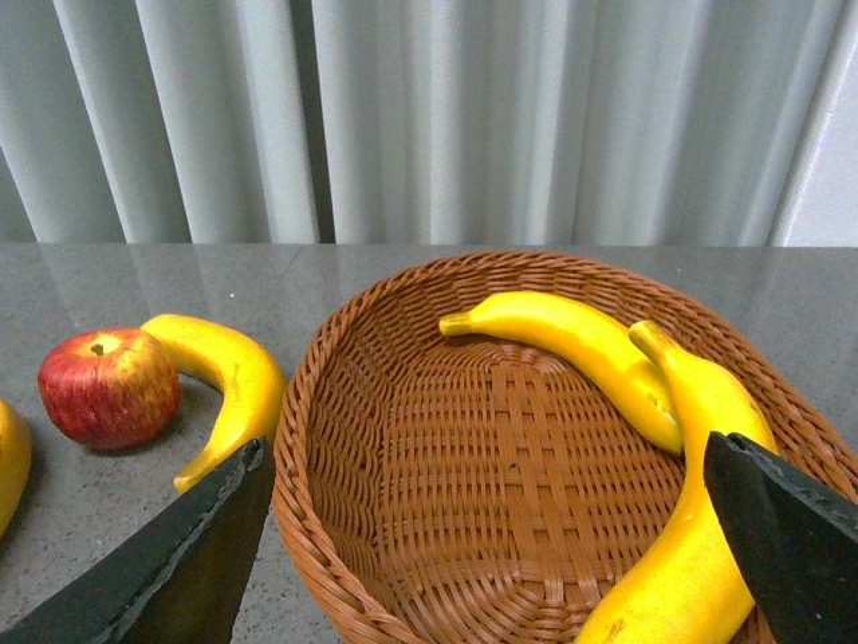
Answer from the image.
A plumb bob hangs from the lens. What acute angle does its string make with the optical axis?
around 61 deg
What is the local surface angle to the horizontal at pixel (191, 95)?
around 87 deg
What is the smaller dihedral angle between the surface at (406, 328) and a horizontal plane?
around 62 deg
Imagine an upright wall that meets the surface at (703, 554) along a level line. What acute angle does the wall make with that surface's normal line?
around 9 deg
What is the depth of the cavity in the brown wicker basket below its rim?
around 6 cm
